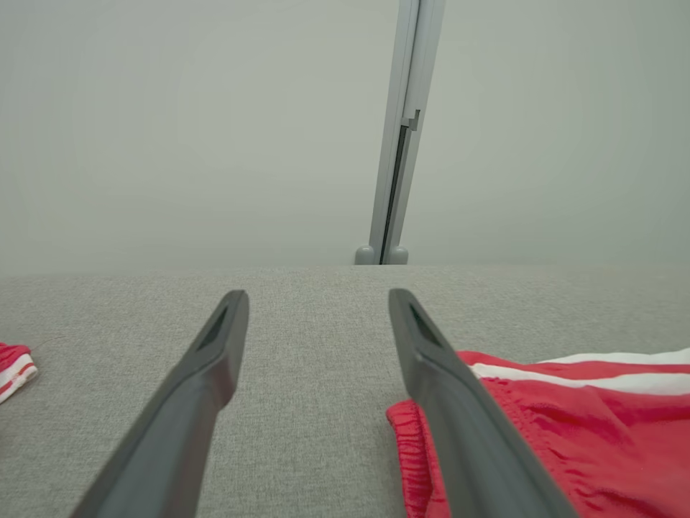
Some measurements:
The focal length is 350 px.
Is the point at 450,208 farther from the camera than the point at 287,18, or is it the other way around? The point at 450,208.
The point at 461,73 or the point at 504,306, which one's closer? The point at 504,306.
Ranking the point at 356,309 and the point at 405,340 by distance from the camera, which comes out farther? The point at 356,309.
